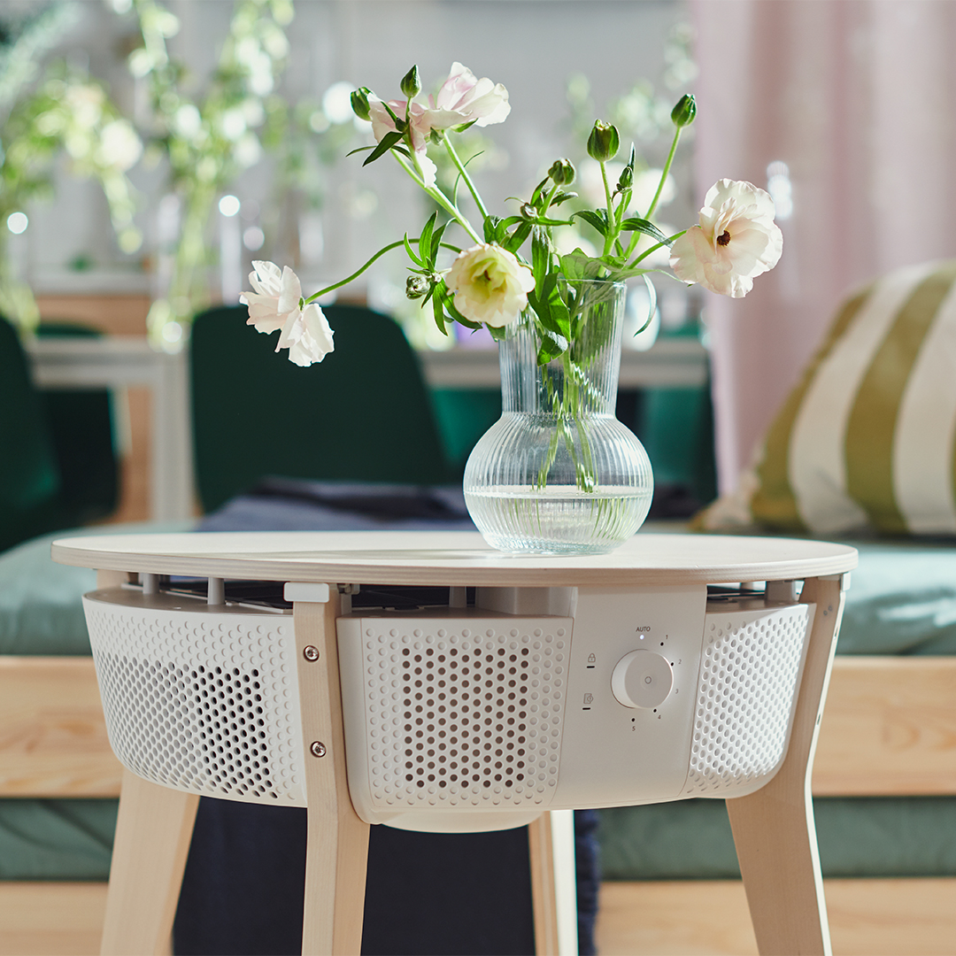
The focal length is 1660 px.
Prompt: the depth at the fluted glass vase at (560, 441) in centimeters?
Response: 112.5 centimeters.

Prompt: the depth at the light wood tabletop at (454, 559) in centimeters?
Response: 103.4 centimeters.

Prompt: the depth at the flower bouquet at (535, 312) in centimeters?
Response: 111.2 centimeters.

Prompt: the depth at the white plastic housing at (463, 701) in centimeters?
Response: 99.5 centimeters.

Prompt: the depth at the spot at (479, 779) in centimeters?
Response: 100.1 centimeters.

Prompt: the depth at the spot at (68, 752) in centimeters?
Response: 145.8 centimeters.

